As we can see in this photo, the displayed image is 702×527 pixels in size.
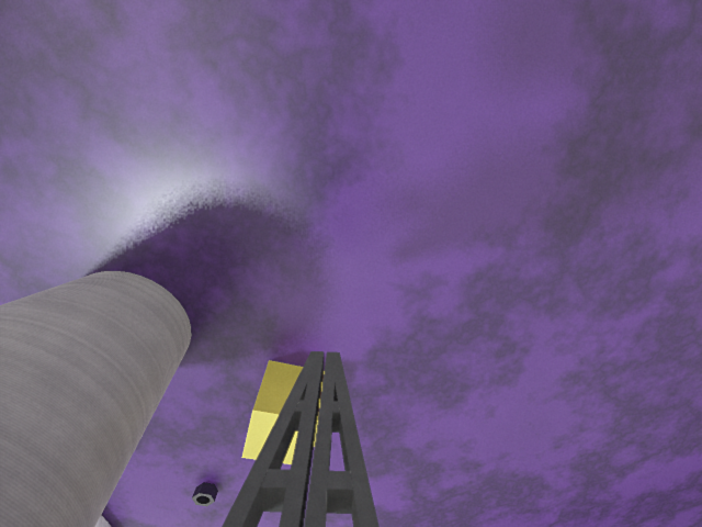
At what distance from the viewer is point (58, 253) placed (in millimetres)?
127

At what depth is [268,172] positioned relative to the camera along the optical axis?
0.390ft

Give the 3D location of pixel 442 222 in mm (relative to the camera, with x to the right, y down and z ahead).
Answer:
(42, -19, 131)

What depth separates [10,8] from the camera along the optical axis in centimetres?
9.5

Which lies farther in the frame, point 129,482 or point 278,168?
point 129,482

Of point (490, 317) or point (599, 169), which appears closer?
point (599, 169)

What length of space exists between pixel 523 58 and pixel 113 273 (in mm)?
194

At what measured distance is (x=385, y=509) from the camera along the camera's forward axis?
0.695 feet

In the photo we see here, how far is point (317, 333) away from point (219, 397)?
0.072m

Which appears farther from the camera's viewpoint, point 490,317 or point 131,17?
point 490,317

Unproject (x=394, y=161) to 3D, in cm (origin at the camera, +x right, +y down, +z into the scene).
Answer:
(1.8, -4.3, 12.0)

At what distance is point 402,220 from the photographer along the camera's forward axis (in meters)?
0.129

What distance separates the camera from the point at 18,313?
0.289 feet

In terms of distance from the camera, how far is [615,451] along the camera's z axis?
7.84 inches

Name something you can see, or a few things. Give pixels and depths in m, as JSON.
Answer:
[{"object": "cup", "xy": [80, 392], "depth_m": 0.080}, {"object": "nut", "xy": [205, 494], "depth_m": 0.185}]

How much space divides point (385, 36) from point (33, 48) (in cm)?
12.5

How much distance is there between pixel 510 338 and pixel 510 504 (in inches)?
6.25

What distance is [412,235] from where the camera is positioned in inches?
5.21
